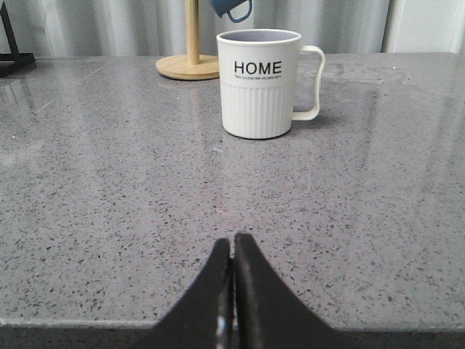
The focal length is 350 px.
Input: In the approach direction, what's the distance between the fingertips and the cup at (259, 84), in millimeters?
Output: For the fingertips to be even with the cup at (259, 84), the arm must advance 231 millimeters.
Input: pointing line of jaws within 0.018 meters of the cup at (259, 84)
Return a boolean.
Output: False
